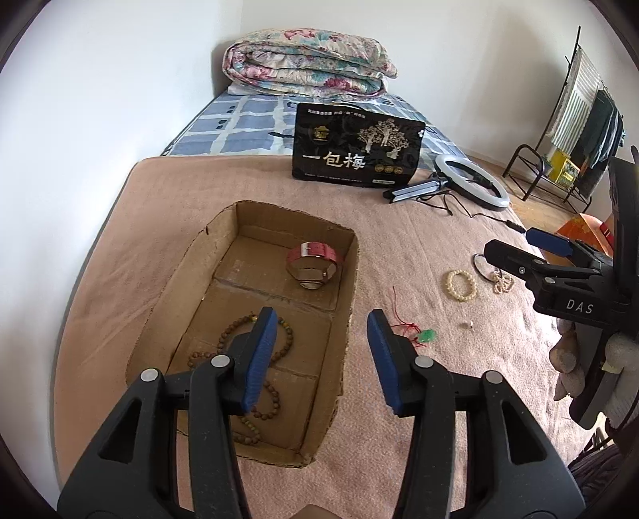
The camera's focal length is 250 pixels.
pixel (469, 71) depth value (centimeters) = 114.1
range pixel (491, 153) to pixel (469, 71) (centimeters) = 80.6
depth to pixel (378, 301) (centimeters) = 30.5
